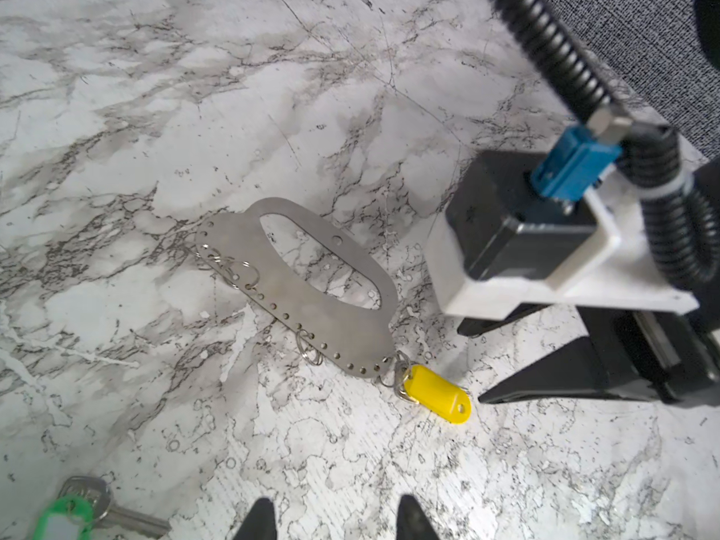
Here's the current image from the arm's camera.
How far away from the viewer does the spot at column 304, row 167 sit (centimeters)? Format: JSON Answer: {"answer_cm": 30.6}
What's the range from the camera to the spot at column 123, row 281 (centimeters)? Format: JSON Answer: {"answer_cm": 21.9}
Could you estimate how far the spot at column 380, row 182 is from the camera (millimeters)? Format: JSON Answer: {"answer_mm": 325}
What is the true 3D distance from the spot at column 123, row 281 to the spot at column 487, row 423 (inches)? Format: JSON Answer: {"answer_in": 9.6}
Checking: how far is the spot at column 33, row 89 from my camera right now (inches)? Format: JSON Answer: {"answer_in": 10.2}
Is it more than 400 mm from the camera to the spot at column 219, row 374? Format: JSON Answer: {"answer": false}
